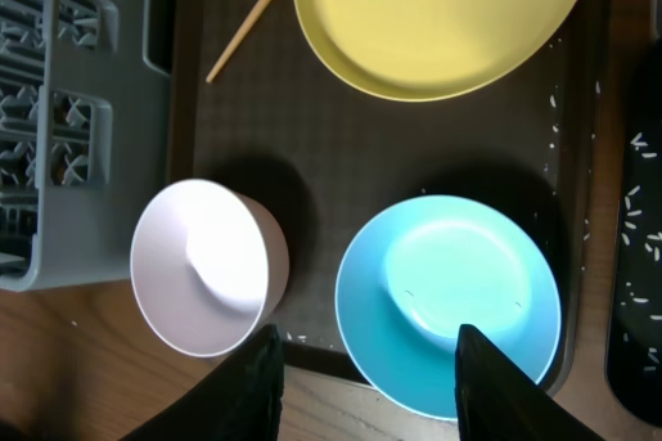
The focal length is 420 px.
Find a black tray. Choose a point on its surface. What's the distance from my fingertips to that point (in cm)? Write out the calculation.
Where the fingertips would meet: at (362, 361), depth: about 9.5 cm
Black tray: at (329, 151), depth: about 29.5 cm
Forward = object depth - fingertip depth = 29.5 - 9.5 = 20.0 cm
Right of the fingertips: about -2.4 cm
Down from the fingertips: about -7.5 cm
Distance = sqrt(forward^2 + right^2 + down^2) = sqrt(20.0^2 + (-2.4)^2 + (-7.5)^2) = 21.5 cm
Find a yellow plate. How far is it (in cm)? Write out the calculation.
Pixel: (420, 37)
Edges: (309, 39), (545, 39)
Size in the image = 545 - 309 = 236 px
Real size: about 14.8 cm
Distance from the camera = focal length * real size / size in the image = 420 * 14.8 / 236 = 26.3 cm
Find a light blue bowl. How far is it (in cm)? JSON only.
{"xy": [442, 269], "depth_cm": 26.5}
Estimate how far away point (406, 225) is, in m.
0.258
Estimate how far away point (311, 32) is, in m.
0.282
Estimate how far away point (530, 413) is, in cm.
6.2
